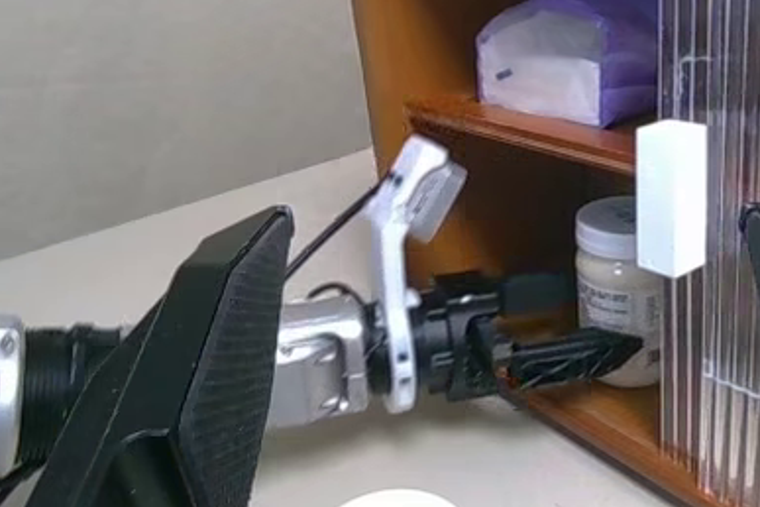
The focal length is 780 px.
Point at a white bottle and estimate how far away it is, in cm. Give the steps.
Pixel: (619, 295)
Opposite edges: (615, 197), (626, 385)
Size in the image = sqrt((626 - 615)^2 + (385 - 197)^2) = 188 px
Physical size: about 9.3 cm
Depth = focal length * physical size / size in the image = 780 * 9.3 / 188 = 38.6 cm
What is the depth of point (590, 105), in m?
0.36
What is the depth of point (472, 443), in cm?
39.5
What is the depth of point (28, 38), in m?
0.99
